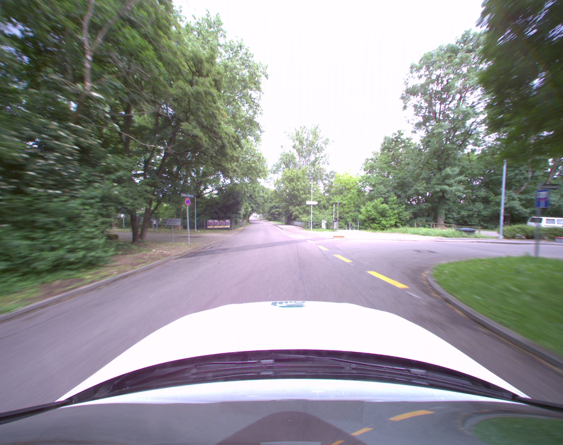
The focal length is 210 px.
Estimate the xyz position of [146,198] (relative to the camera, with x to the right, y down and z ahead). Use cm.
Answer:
(-603, -95, 911)

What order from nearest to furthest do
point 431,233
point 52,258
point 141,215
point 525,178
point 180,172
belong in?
1. point 52,258
2. point 141,215
3. point 180,172
4. point 431,233
5. point 525,178

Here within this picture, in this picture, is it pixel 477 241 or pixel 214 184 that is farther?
pixel 214 184

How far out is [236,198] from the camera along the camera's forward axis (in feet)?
87.2

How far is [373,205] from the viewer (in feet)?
89.3

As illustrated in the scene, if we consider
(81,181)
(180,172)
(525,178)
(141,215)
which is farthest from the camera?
(525,178)

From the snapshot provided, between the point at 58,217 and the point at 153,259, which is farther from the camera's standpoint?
the point at 153,259

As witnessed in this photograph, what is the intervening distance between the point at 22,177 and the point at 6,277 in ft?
9.85

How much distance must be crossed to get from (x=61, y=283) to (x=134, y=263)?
208cm

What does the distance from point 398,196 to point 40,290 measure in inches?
1346

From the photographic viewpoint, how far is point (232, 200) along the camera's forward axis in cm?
2608

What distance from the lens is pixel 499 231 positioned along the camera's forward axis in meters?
16.3

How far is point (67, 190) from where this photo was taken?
6.61 meters

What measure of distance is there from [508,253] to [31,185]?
18.1 m

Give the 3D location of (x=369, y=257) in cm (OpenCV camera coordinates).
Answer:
(342, 144, 855)

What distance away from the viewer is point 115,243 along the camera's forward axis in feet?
23.4

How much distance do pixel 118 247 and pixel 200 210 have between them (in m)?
19.6

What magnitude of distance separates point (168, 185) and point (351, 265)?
12000 millimetres

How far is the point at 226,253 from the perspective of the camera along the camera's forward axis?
9639 mm

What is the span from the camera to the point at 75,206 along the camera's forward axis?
6.32 m

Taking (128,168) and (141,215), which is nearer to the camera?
(128,168)

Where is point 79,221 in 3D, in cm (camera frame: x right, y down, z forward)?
(-639, 2, 654)

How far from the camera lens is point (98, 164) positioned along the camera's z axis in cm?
740
